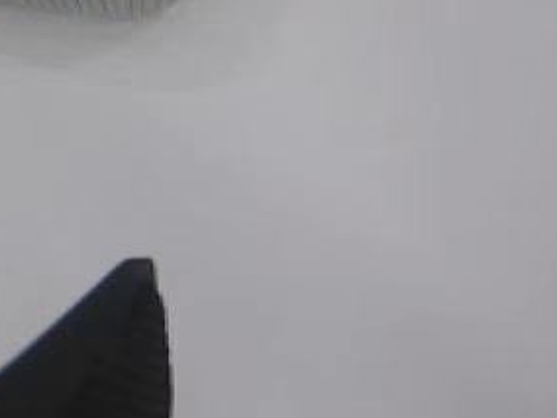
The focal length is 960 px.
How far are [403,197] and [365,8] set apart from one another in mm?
97

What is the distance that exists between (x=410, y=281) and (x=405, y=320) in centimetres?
1.8

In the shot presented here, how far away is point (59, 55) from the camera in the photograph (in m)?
0.459

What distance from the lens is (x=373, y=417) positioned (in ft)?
1.486

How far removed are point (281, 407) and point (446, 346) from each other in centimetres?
8.1

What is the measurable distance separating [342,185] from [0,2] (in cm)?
17.8

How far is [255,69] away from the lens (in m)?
0.468

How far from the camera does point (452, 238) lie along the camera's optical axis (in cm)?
46.7

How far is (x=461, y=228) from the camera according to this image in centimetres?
46.7

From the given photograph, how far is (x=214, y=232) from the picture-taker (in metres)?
0.456

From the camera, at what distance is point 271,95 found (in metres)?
0.467

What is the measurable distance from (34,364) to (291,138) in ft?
1.225

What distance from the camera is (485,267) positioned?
0.466m

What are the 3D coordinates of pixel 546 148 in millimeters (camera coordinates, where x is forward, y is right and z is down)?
(477, 135, -30)

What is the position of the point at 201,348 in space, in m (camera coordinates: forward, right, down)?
(0.450, -0.034, 0.061)

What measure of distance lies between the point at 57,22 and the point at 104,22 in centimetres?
2.1

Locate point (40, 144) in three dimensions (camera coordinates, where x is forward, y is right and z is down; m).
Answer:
(0.454, -0.107, -0.030)

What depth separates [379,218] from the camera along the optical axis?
0.464 m
